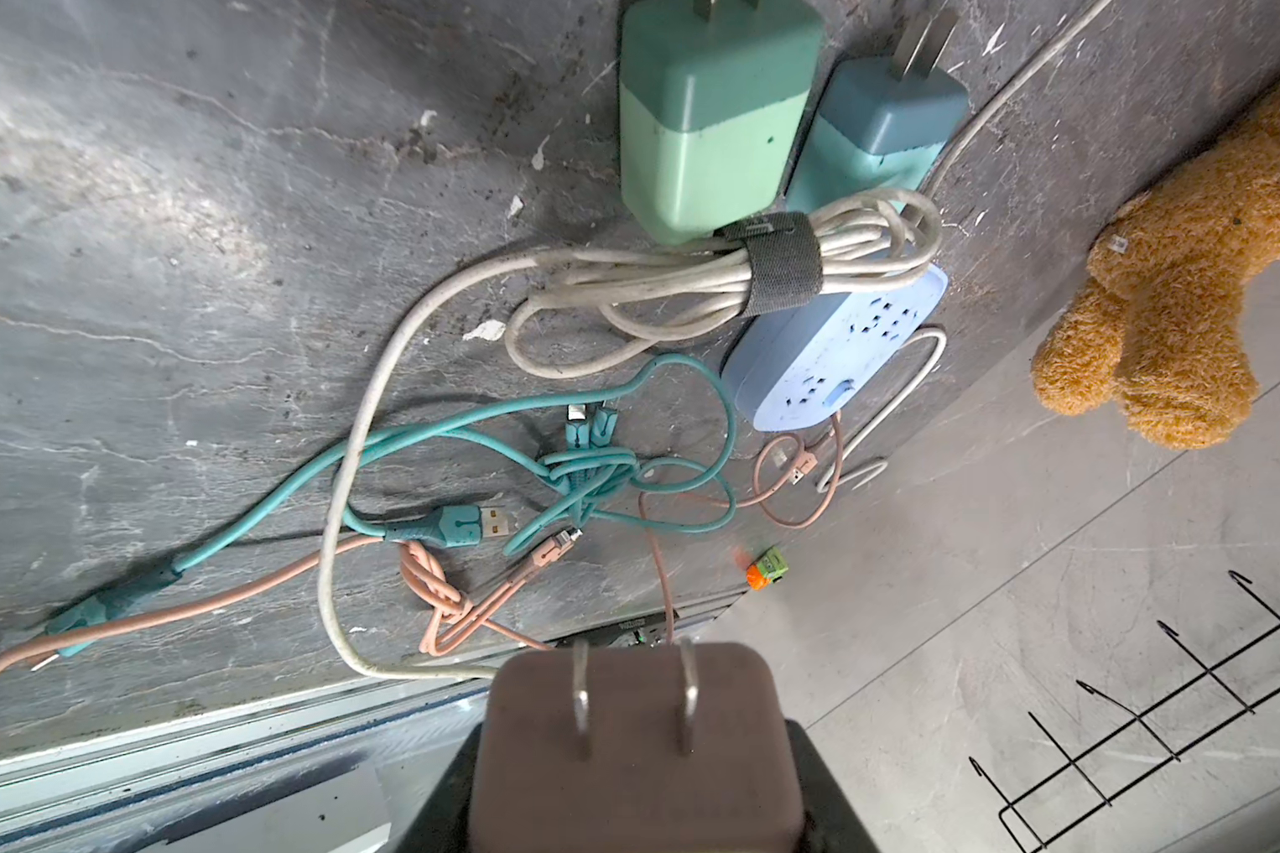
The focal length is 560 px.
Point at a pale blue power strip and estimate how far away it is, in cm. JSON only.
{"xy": [810, 354], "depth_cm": 23.7}
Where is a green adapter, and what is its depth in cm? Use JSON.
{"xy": [715, 65], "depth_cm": 11.6}
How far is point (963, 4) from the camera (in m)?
0.18
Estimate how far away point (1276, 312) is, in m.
0.56
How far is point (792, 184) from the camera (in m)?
0.19
